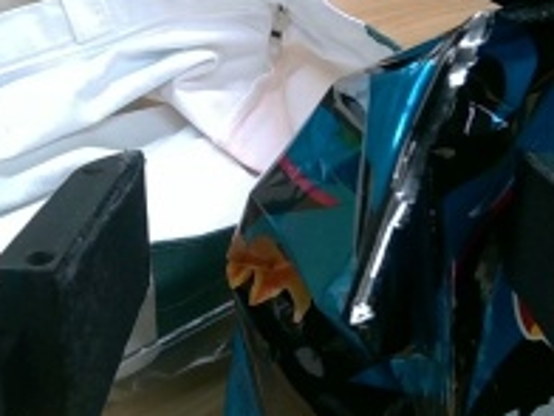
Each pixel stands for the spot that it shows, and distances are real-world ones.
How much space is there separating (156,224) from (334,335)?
0.251 m

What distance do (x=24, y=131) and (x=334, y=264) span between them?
29.2 centimetres

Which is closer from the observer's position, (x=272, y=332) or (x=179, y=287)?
(x=272, y=332)

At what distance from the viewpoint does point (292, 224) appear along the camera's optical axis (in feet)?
0.345

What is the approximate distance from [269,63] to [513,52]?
0.304m

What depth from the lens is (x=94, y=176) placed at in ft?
0.309

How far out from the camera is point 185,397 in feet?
0.874

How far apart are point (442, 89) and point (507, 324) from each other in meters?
0.044

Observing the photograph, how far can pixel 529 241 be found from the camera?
0.092 m

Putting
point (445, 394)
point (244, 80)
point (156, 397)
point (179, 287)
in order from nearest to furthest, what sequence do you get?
point (445, 394), point (179, 287), point (156, 397), point (244, 80)

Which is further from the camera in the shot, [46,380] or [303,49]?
[303,49]

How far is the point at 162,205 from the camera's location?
13.56 inches

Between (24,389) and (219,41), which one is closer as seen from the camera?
(24,389)

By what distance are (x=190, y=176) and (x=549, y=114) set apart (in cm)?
28.1

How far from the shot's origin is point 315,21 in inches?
13.43

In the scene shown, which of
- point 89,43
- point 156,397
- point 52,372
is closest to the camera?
point 52,372

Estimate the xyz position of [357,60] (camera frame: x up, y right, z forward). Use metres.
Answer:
(0.081, 0.044, 0.332)

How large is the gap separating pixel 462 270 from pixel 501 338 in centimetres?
2.1

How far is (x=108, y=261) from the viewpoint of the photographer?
0.085 meters

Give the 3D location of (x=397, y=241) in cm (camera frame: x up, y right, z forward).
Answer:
(-0.5, 1.7, 8.8)

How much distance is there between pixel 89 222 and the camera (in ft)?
0.265

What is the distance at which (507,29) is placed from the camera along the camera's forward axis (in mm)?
90

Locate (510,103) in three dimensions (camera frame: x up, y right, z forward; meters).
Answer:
(0.016, 0.035, 0.092)
